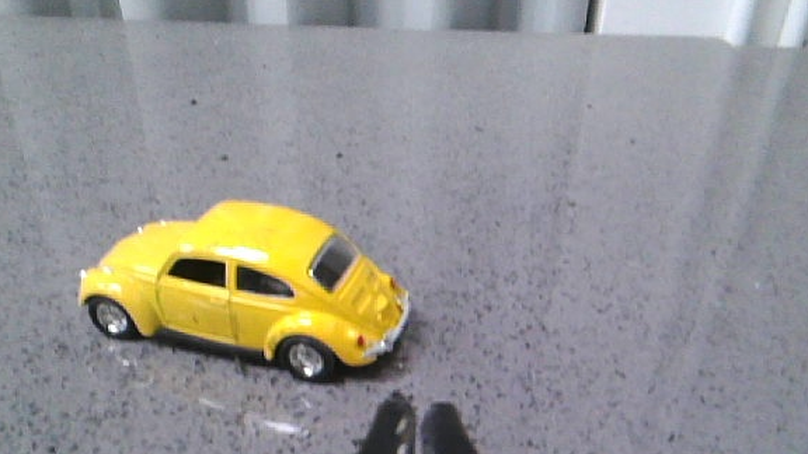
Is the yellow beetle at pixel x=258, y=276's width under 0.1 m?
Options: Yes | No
Yes
